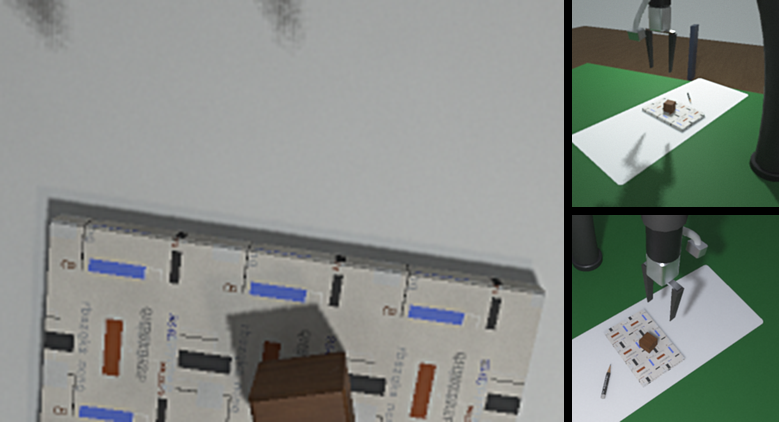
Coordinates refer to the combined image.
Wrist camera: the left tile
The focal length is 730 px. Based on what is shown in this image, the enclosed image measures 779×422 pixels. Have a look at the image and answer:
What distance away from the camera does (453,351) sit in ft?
0.870

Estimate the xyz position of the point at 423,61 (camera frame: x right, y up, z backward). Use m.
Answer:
(0.050, 0.053, -0.256)

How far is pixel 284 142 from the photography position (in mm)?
266

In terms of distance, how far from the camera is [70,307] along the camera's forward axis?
27.5 cm

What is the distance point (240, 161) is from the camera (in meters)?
0.269

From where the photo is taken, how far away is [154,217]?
27.6cm

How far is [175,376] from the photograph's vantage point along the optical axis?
0.277m

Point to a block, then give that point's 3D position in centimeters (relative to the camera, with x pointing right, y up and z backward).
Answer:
(304, 418), at (0.8, -6.9, -24.1)

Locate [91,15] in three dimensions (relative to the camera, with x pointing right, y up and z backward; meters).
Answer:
(-0.064, 0.067, -0.263)

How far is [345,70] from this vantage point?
259 mm

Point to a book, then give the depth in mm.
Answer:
(193, 356), 275 mm

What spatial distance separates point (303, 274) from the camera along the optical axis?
0.867 feet
